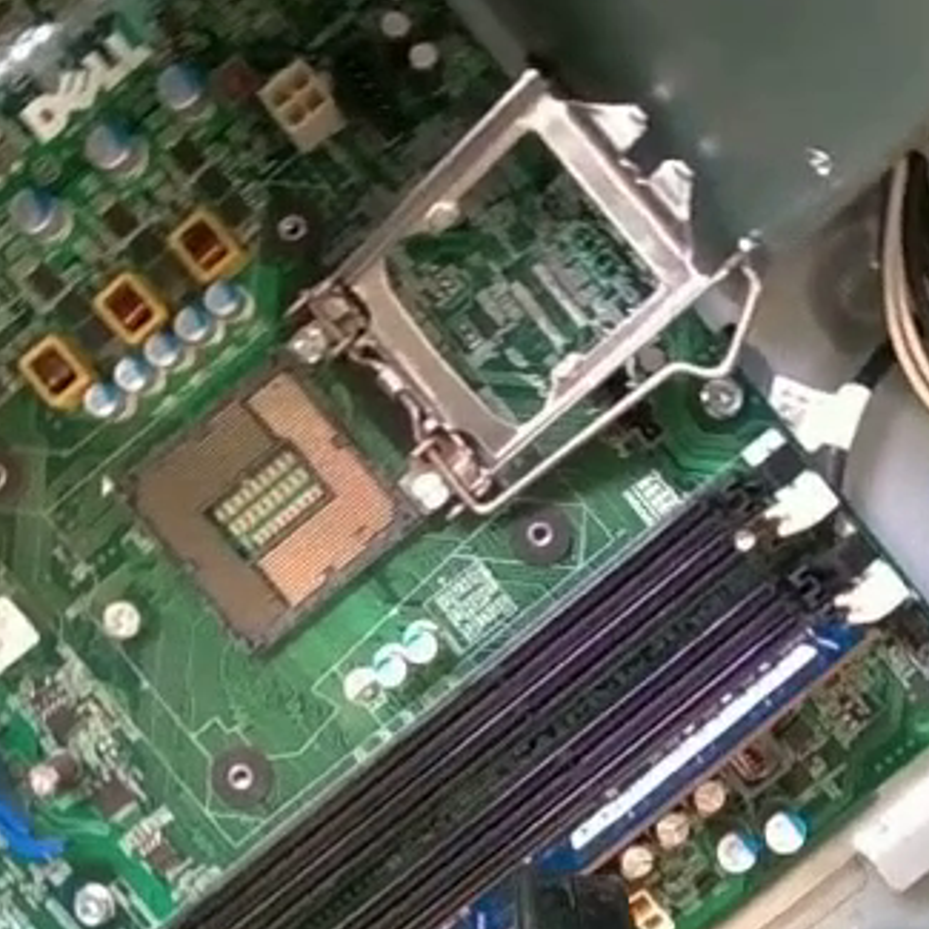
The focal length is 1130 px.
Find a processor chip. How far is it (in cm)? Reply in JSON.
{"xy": [267, 498], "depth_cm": 21.6}
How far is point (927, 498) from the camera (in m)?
0.225
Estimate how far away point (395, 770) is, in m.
0.213
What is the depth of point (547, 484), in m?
0.215
